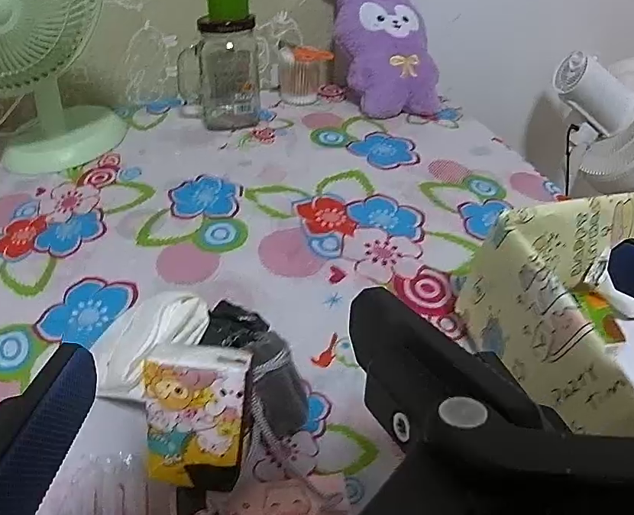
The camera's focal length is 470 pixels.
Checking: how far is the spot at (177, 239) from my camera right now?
40.2 cm
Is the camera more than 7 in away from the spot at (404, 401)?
No
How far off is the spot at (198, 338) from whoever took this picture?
26.1 cm
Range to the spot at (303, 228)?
42.1 cm
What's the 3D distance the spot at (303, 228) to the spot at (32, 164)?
34.8 cm
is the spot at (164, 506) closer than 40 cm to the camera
Yes
